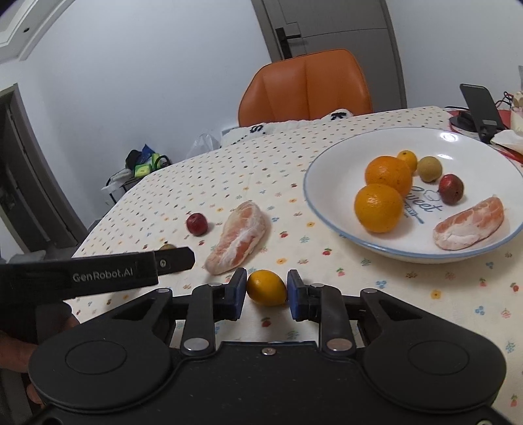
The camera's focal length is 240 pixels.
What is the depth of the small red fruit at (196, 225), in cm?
26.1
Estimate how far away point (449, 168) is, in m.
0.20
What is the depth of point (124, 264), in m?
0.11
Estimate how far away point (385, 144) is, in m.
0.25
